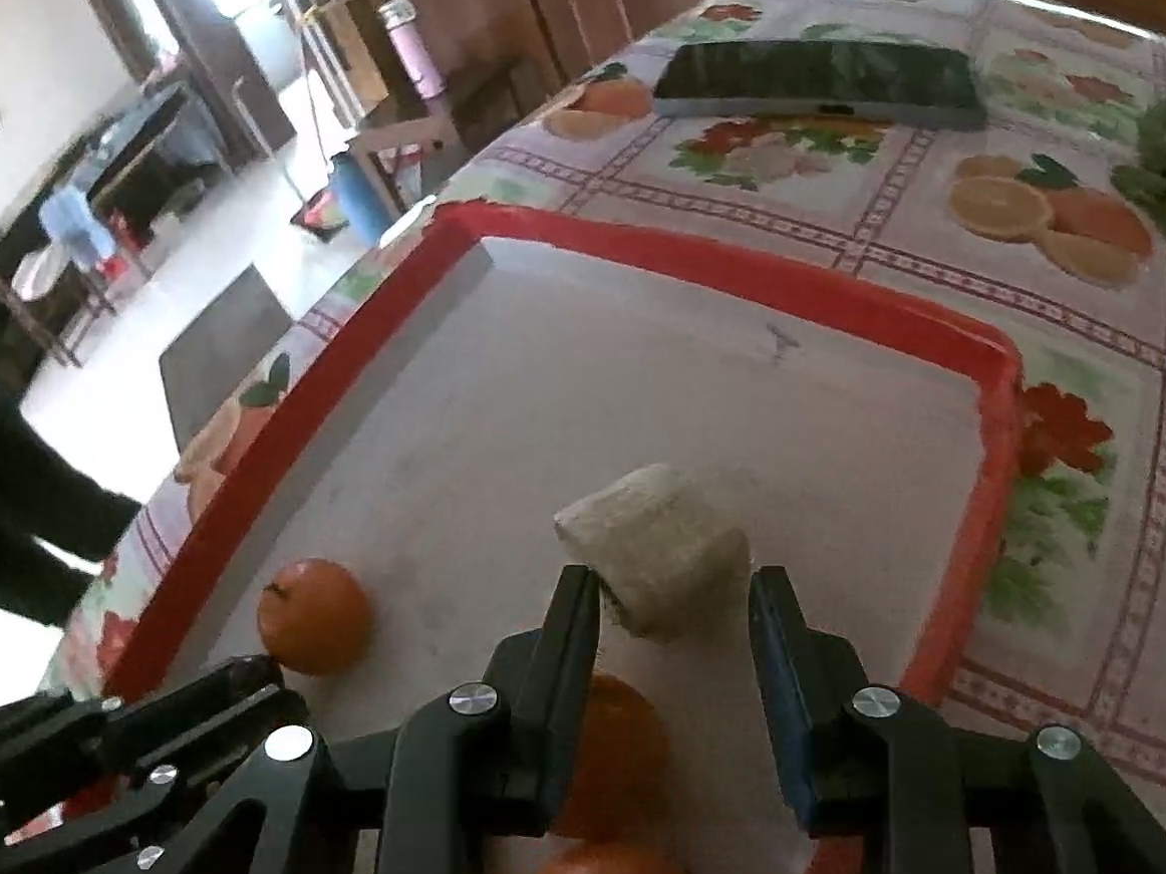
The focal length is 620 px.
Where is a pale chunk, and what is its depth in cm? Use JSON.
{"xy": [656, 548], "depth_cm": 11.5}
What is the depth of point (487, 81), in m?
1.136
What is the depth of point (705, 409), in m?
0.175
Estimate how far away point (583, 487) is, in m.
0.169
